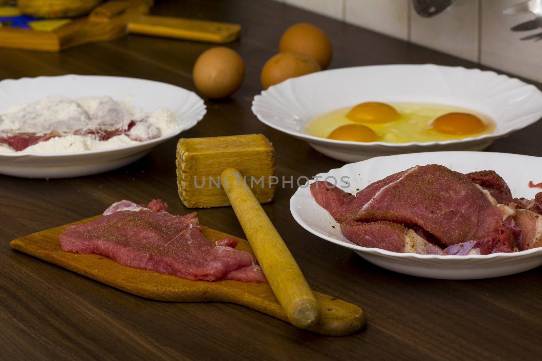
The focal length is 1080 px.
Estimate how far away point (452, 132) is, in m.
0.904
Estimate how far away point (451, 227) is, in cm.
69.7
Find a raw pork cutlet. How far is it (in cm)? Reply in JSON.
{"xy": [161, 243], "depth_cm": 73.5}
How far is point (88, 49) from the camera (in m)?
1.304
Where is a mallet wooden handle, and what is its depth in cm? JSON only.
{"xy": [271, 253], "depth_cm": 68.7}
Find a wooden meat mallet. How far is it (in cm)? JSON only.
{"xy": [246, 209], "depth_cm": 75.2}
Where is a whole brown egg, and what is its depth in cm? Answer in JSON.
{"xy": [287, 67], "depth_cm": 103.7}
